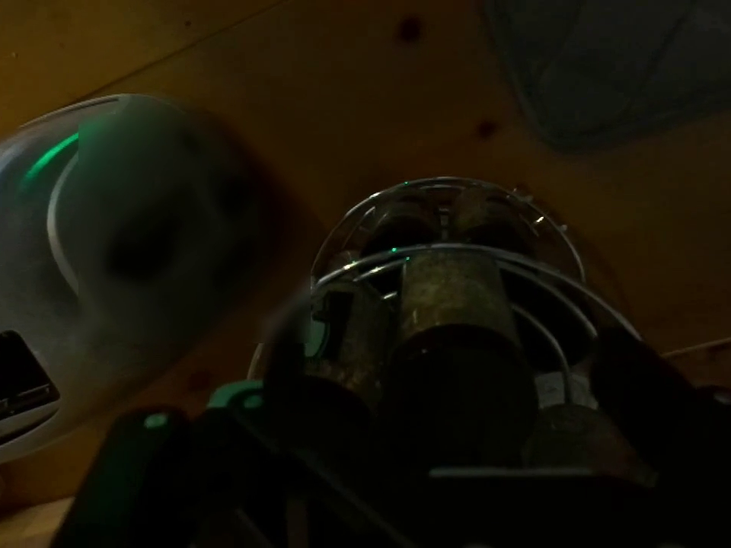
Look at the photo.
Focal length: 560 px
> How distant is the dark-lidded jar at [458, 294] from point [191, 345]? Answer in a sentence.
A string stretched from point [191, 345] to the dark-lidded jar at [458, 294] would measure 16.8 centimetres.
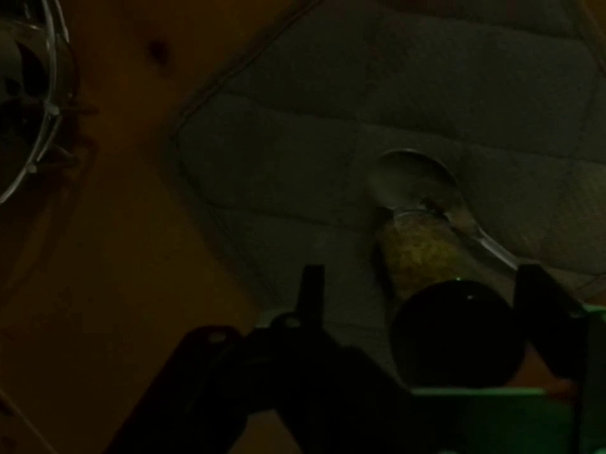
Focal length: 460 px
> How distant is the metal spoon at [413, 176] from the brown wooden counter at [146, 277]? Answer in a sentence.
A string stretched from the brown wooden counter at [146, 277] to the metal spoon at [413, 176] would measure 16.1 centimetres.
